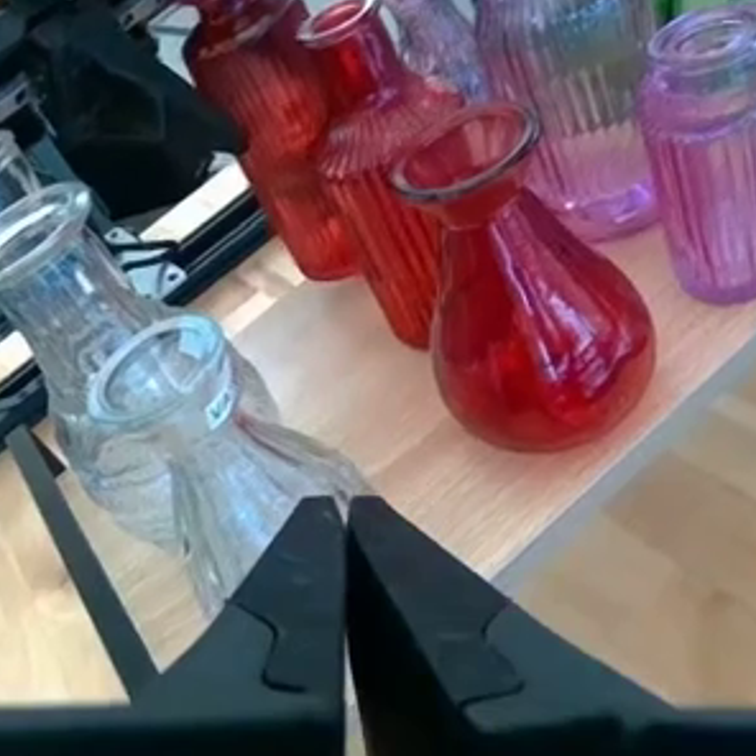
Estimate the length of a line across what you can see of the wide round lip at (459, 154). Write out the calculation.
Real size ≈ 4.1 cm
Endpoints: (396, 191), (531, 113)
Size in pixels = √((531 − 396)² + (191 − 113)²) = 156 px
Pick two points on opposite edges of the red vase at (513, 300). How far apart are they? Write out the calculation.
Real size ≈ 10.3 cm
Endpoints: (419, 142), (594, 436)
Size in pixels = √((594 − 419)² + (436 − 142)²) = 342 px
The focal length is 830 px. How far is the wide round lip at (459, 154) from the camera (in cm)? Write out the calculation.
Distance = focal length × real size ÷ size in pixels = 830 × 4.1 ÷ 156 = 21.8 cm
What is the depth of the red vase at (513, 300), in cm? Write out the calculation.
Distance = focal length × real size ÷ size in pixels = 830 × 10.3 ÷ 342 = 25.0 cm
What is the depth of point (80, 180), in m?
0.36
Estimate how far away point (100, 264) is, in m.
0.25
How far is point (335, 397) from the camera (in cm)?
34.1
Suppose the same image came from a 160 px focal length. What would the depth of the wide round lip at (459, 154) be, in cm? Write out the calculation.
Distance = focal length × real size ÷ size in pixels = 160 × 4.1 ÷ 156 = 4.2 cm
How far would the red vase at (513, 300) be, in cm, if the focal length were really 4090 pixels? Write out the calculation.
Distance = focal length × real size ÷ size in pixels = 4090 × 10.3 ÷ 342 = 123.2 cm
